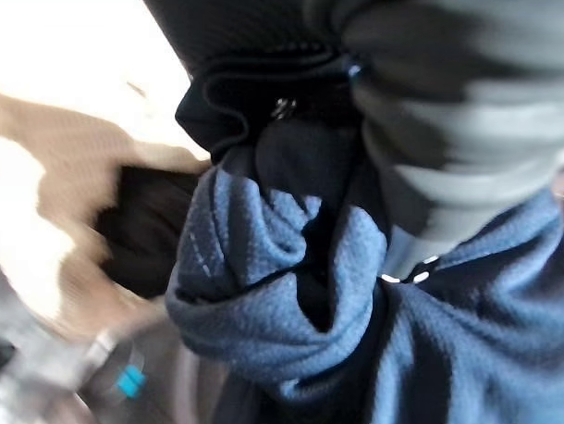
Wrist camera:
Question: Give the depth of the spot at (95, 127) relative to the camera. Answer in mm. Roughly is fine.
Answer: 309 mm.

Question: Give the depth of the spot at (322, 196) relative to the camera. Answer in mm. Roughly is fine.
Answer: 68 mm.

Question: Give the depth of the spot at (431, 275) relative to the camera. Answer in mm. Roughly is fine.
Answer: 83 mm.

